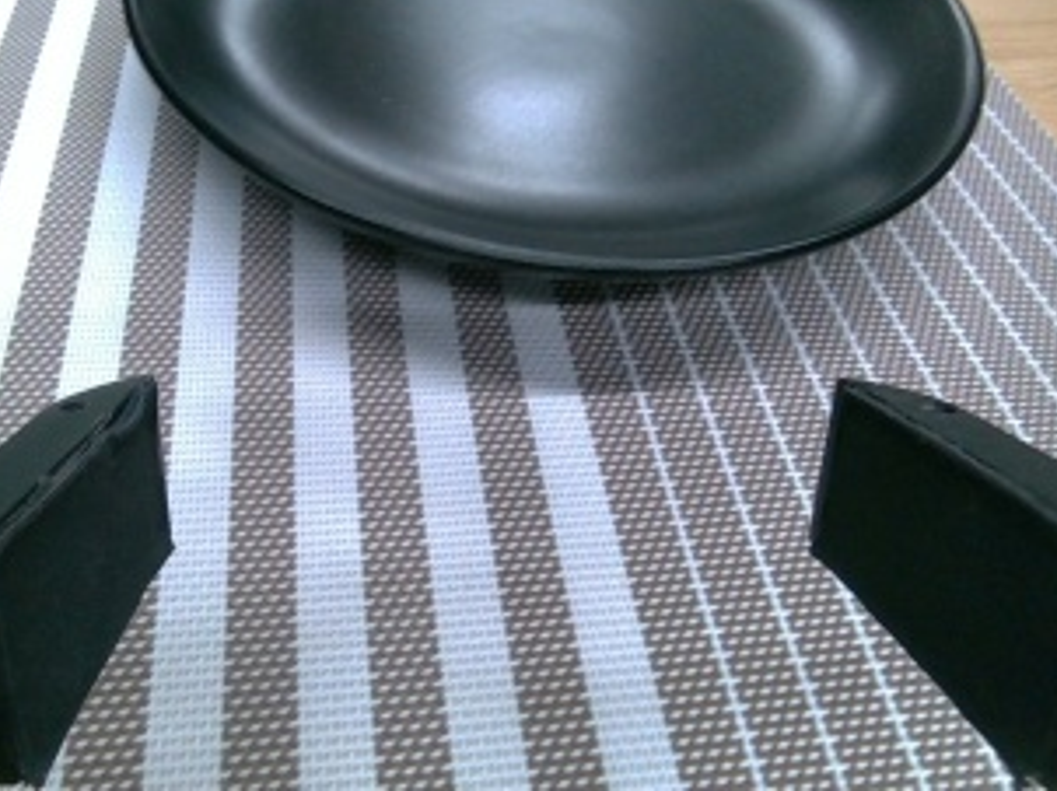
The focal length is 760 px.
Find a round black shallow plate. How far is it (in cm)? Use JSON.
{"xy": [631, 113], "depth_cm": 20.1}
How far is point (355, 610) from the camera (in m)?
0.125
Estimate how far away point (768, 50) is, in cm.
21.2
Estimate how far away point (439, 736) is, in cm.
11.5
